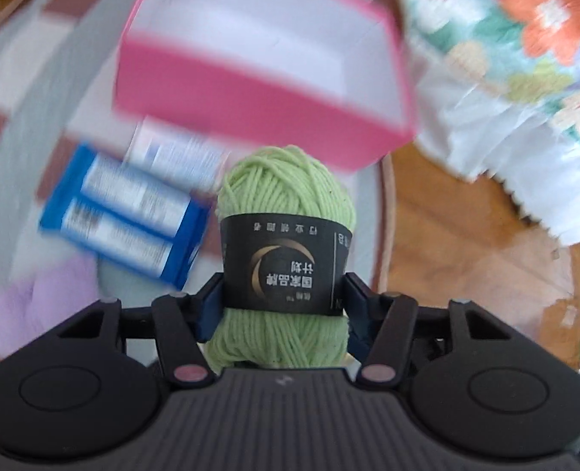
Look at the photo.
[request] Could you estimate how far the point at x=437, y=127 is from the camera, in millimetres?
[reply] 459 mm
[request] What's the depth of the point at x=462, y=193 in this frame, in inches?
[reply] 21.5 in
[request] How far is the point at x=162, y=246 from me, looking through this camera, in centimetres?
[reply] 24.3 cm
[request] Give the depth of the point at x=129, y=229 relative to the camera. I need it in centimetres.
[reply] 23.1 cm
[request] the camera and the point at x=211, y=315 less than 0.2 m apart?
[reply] Yes
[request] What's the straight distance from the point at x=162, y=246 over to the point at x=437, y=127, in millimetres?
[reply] 444 mm
